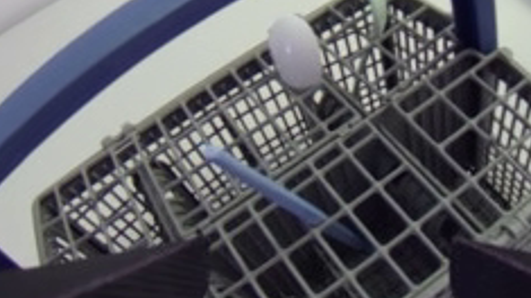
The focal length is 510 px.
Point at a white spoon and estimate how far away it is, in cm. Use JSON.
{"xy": [294, 48], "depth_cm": 22.1}
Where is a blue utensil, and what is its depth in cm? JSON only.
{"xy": [283, 190], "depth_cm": 18.7}
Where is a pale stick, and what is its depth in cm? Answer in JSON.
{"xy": [376, 10], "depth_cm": 23.5}
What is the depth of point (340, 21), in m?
0.26
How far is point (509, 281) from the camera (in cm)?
8.4
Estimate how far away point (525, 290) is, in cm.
7.8
